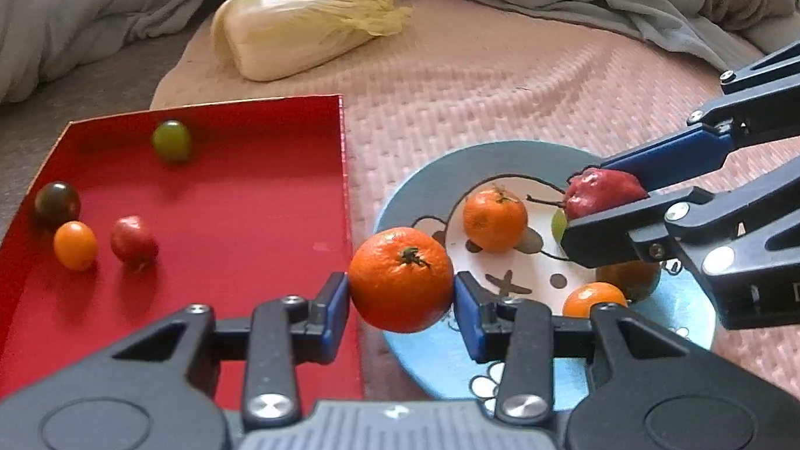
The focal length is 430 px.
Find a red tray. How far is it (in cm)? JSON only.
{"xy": [252, 226], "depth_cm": 26.0}
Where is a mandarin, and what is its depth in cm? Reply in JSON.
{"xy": [400, 280], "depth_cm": 13.9}
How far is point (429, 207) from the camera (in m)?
0.27
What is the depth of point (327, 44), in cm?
38.7
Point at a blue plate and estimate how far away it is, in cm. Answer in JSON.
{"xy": [509, 153], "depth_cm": 28.8}
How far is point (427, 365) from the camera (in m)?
0.18
